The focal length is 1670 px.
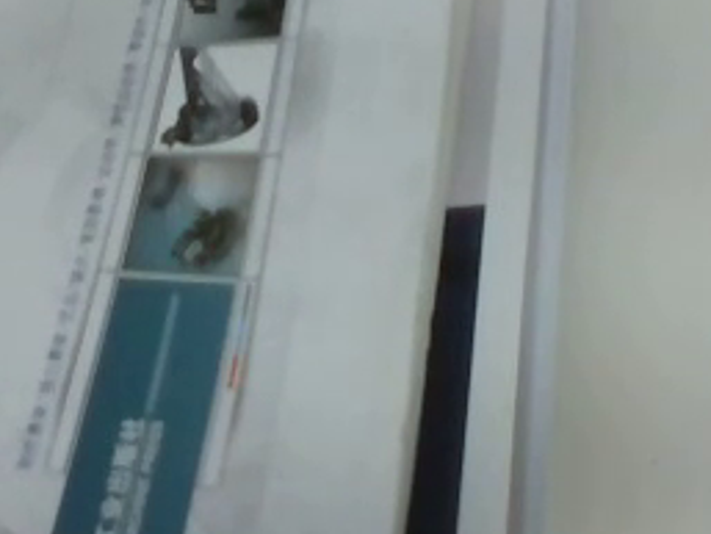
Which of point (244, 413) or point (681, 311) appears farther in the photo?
point (681, 311)

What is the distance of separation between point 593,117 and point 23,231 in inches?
6.15

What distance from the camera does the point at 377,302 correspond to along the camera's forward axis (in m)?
0.275

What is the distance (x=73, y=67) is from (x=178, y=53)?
2.0 centimetres

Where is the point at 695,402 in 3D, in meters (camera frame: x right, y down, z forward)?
(0.069, 0.028, 0.350)

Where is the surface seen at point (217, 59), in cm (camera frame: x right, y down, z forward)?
(-2.5, -3.8, 30.9)

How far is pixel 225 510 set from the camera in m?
0.255

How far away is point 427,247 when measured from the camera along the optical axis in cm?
28.2

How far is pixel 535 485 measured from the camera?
0.973 ft

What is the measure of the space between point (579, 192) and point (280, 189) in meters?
0.112

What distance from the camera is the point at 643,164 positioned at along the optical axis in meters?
0.386

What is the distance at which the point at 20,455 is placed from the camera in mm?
263

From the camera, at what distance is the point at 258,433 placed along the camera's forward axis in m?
0.262

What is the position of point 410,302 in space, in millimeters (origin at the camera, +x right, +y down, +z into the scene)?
(9, 6, 275)

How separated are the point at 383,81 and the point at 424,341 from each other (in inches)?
2.08

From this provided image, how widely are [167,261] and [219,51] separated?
47mm

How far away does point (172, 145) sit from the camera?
11.76 inches

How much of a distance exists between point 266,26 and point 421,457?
0.289 ft

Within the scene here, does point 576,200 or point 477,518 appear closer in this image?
point 477,518

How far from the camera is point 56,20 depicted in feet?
1.047
